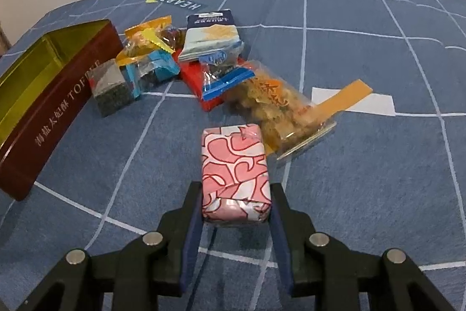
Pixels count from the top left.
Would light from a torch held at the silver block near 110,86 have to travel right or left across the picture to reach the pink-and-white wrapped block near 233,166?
right
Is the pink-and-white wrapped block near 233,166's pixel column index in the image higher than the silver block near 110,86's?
yes
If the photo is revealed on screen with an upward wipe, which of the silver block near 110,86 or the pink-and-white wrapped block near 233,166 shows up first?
the pink-and-white wrapped block
